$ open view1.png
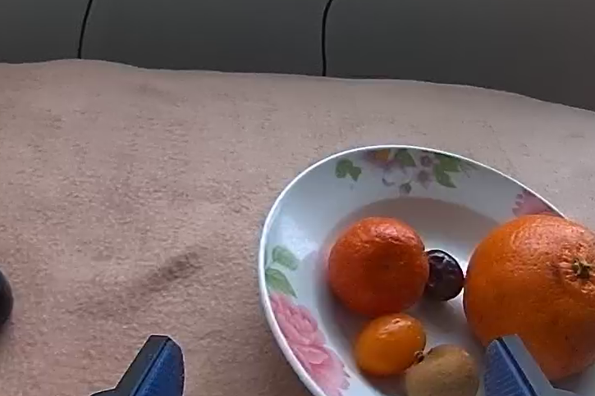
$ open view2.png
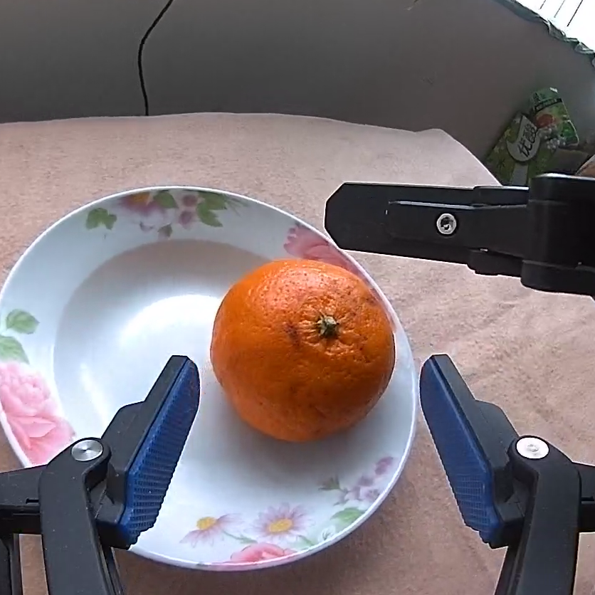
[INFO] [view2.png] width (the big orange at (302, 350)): 0.07m
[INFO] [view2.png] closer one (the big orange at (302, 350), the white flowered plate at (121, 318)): the big orange
